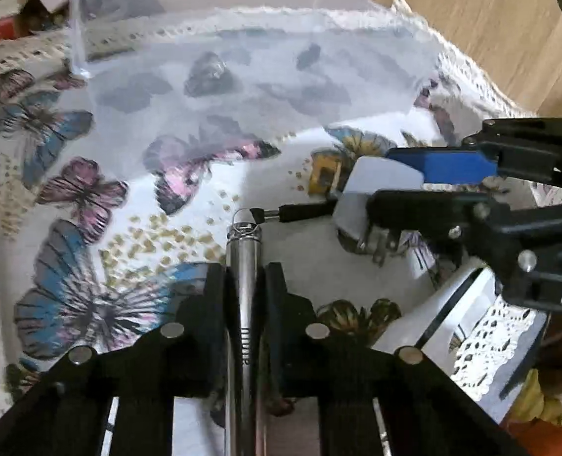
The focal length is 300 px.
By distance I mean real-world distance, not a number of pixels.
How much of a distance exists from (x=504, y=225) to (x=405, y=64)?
6.33 inches

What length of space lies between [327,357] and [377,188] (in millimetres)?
80

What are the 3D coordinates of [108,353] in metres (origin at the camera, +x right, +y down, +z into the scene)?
(-0.046, 0.037, 0.070)

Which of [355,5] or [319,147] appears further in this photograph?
[355,5]

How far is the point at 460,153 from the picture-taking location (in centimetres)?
12.3

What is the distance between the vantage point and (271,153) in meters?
0.182

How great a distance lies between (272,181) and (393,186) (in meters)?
0.069

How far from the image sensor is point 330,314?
13.8 cm

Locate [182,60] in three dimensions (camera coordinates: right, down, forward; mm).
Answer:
(-39, -69, 106)

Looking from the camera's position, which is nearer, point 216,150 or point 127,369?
point 127,369

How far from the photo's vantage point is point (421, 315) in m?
0.113

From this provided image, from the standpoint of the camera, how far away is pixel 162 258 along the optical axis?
0.433ft

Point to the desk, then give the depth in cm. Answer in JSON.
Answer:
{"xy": [58, 193], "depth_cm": 13.2}

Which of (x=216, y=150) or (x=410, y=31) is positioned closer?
(x=216, y=150)

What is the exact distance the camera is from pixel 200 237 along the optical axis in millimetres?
142

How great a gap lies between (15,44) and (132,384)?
0.265 metres

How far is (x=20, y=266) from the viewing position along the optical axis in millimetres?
107

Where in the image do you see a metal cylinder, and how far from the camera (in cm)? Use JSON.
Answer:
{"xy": [243, 321], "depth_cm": 11.0}

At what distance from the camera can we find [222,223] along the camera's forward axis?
0.149 metres
